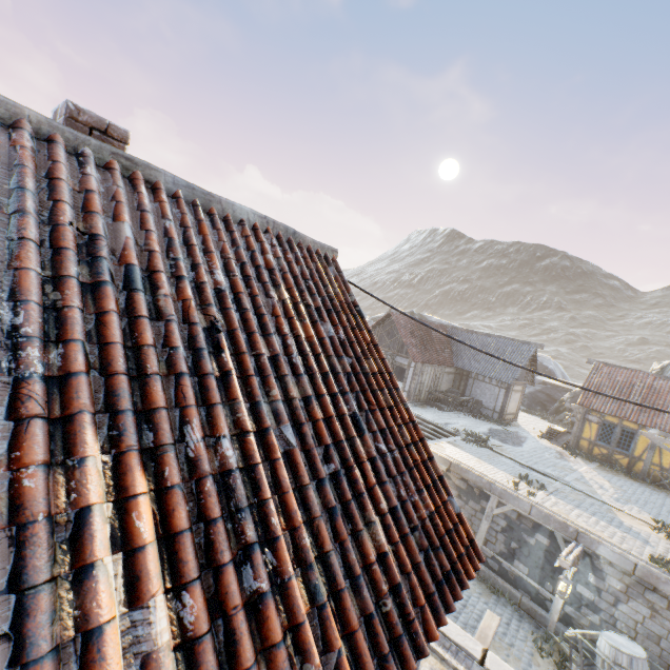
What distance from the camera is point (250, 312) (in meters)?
3.01

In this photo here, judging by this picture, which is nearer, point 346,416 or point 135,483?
point 135,483

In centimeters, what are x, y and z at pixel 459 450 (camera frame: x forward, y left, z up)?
(1621, -599, -554)

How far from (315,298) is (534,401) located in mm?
36067

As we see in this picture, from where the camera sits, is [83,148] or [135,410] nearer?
[135,410]

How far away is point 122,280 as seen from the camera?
2288mm

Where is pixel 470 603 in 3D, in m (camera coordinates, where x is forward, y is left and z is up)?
(11.27, -4.51, -8.94)

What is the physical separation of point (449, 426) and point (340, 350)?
18.3 meters

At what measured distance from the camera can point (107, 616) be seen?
1.34m

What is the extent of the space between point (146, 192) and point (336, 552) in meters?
3.27

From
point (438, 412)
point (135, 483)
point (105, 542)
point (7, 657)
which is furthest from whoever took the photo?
point (438, 412)

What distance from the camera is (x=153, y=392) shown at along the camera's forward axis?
1.97m

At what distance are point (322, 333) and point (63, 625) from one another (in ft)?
9.15

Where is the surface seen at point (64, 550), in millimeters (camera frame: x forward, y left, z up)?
(1391, 1115, -890)

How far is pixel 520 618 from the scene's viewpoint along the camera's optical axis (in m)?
11.1

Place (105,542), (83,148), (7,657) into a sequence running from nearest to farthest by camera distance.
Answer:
(7,657) < (105,542) < (83,148)

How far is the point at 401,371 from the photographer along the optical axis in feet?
102

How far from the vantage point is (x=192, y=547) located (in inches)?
66.4

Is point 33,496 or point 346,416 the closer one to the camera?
point 33,496

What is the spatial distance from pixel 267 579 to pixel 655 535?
54.5ft

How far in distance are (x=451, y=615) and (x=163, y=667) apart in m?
12.6

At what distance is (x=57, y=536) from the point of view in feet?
4.58

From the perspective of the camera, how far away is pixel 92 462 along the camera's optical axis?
157 centimetres
